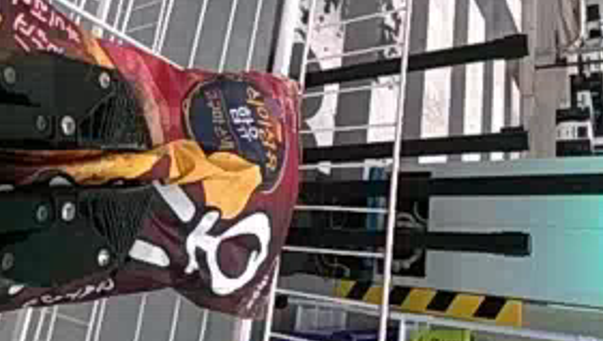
Query: What is the true 3D distance from the surface at (x=398, y=279) to the surface at (x=449, y=290)? Use meters. Roughly is fine. Just the number.
Result: 0.2
Query: which of the surface at (x=398, y=292) and the surface at (x=200, y=262) does the camera see from farther away
Result: surface at (x=398, y=292)
Query: Is the surface at (x=449, y=290) less than 0.91 m away from where the picture was taken? (yes/no)
Result: No.
Query: Depth order question: does the surface at (x=576, y=267) come after the surface at (x=398, y=279) going away from the camera? (yes/no)
Result: No.
Query: Compared with the surface at (x=593, y=305), is the surface at (x=449, y=260) farther from the camera? (yes/no)
Result: Yes.
